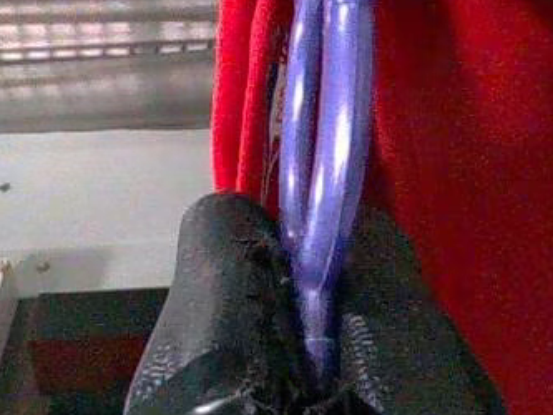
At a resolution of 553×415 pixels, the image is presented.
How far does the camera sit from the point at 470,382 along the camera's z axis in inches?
2.55

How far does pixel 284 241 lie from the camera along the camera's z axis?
0.254 feet

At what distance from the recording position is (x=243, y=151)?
0.335 feet

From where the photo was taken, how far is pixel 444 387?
0.06 metres

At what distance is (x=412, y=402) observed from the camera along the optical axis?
0.06 meters

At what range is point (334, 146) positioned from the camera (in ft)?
0.21

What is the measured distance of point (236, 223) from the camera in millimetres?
77

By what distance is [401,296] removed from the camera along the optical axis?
70mm

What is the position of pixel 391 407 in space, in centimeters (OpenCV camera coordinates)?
(1.0, 1.7, 6.0)

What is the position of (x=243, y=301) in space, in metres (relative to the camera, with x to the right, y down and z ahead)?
(-0.003, 0.009, 0.066)

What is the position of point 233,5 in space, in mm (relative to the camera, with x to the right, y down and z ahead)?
(-7, -32, 104)

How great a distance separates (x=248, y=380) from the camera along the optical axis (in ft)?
0.19
